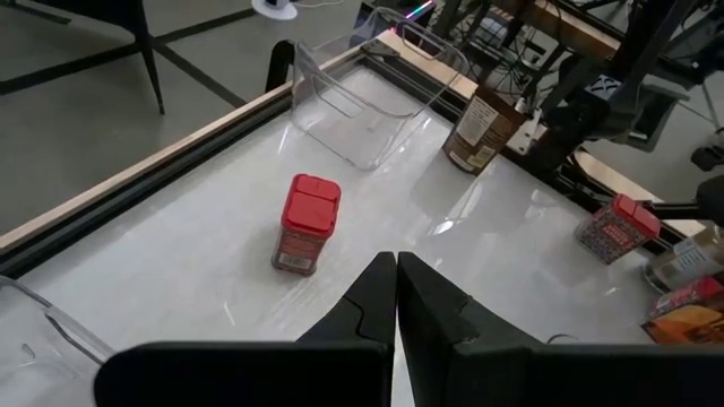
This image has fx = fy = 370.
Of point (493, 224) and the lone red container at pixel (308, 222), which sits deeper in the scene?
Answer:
point (493, 224)
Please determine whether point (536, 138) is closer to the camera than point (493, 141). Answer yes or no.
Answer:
no
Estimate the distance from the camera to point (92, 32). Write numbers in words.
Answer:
one hundred seventy-seven centimetres
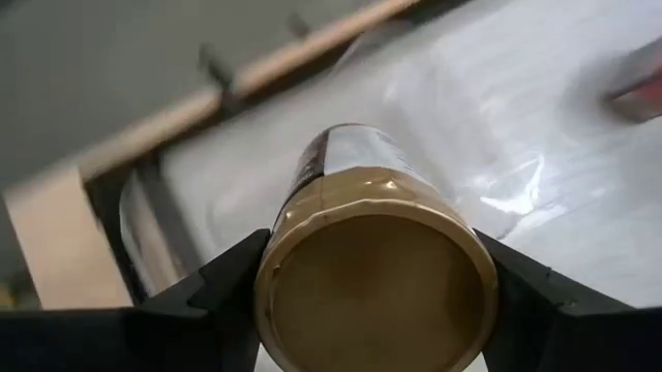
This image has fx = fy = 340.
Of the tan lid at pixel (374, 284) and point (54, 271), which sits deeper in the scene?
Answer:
point (54, 271)
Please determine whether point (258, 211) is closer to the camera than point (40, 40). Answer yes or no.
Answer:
yes
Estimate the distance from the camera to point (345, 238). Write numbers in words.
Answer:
eight centimetres
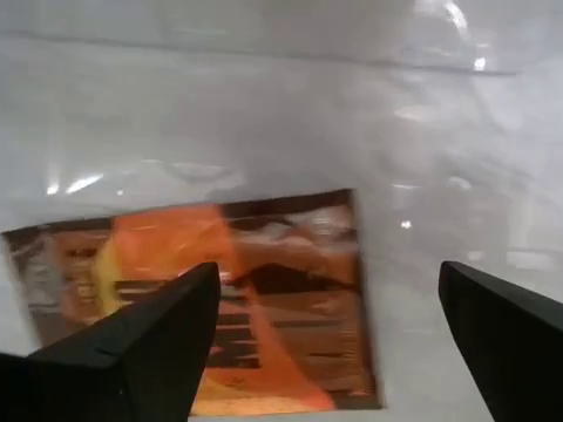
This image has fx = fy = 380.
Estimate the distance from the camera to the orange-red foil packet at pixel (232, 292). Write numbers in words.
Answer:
fourteen centimetres
